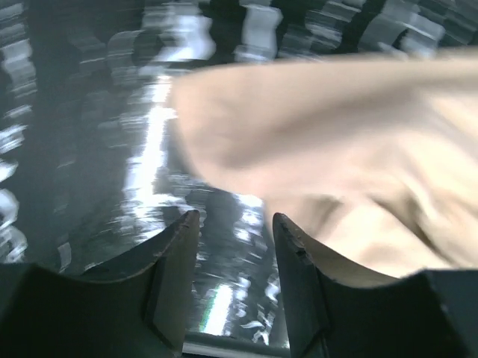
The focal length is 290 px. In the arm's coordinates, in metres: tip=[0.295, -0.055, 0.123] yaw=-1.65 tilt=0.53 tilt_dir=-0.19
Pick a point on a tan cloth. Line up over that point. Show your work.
Tan cloth: pixel (355, 145)
Going straight down, the gripper lands at: (229, 161)
Gap right in the image ~ 0.110 m
Gap up in the image ~ 0.015 m
Image right, in the arm's axes = (cos(yaw), sin(yaw)) = (cos(-1.65), sin(-1.65)) = (-0.079, -0.997)
Image up, in the arm's axes = (-sin(yaw), cos(yaw)) = (0.997, -0.079)
Move = gap right * image right + gap up * image up = 0.110 * (-0.079, -0.997) + 0.015 * (0.997, -0.079) = (0.006, -0.111) m
New position = tip + move = (0.295, -0.055) + (0.006, -0.111) = (0.301, -0.166) m
Length of the move = sqrt(0.006**2 + (-0.111)**2) = 0.111 m
Already lined up (within 0.02 m)? 0.111 >= 0.02, so no
